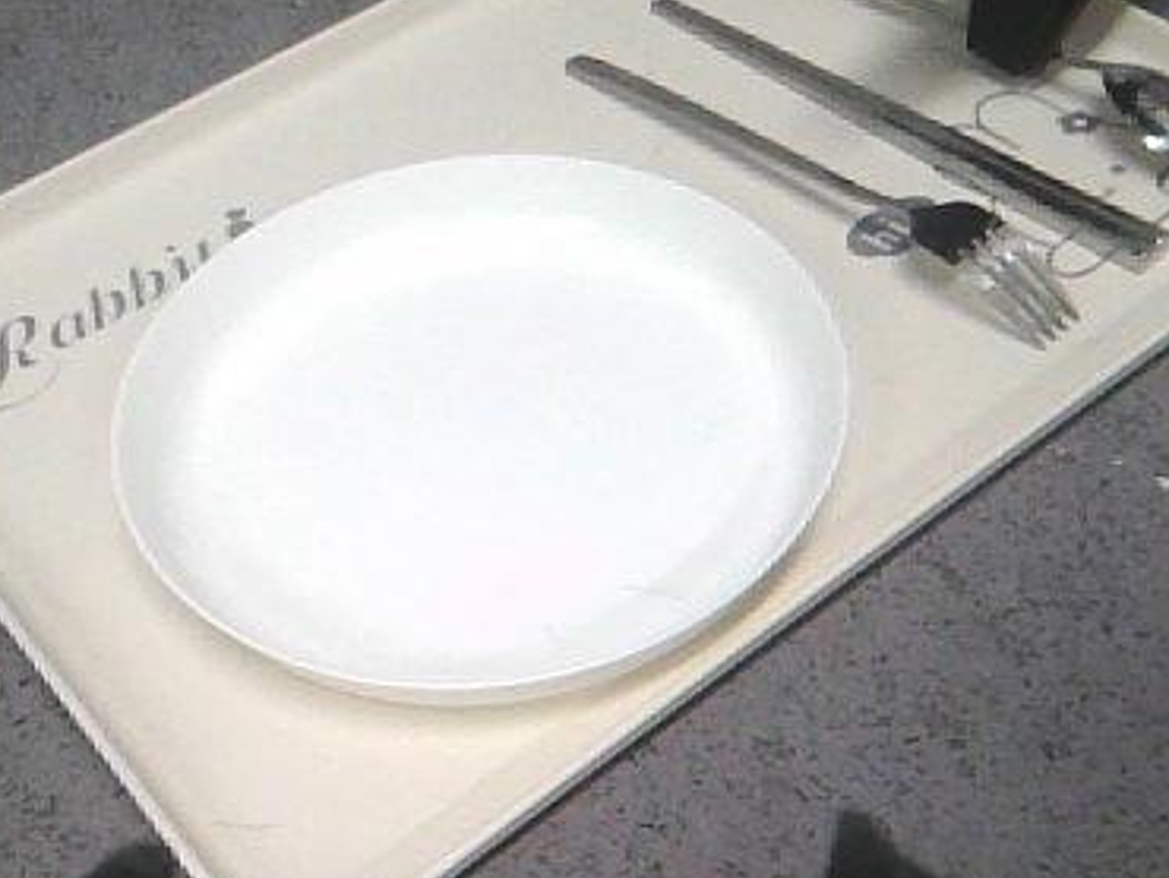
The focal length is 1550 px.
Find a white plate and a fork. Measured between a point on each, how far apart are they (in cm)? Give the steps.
White plate: at (484, 421), depth ≈ 40.0 cm
Fork: at (962, 232), depth ≈ 41.1 cm
Difference in the image plane ≈ 13.6 cm
Depth difference = 41.1 - 40.0 = 1.1 cm
Straight-line distance = sqrt(difference in the image plane^2 + depth difference^2) = sqrt(13.6^2 + 1.1^2) = 13.6 cm
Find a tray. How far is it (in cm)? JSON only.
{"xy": [314, 806], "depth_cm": 33.8}
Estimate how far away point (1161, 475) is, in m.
0.38
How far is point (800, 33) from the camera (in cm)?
49.5
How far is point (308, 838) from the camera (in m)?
0.33
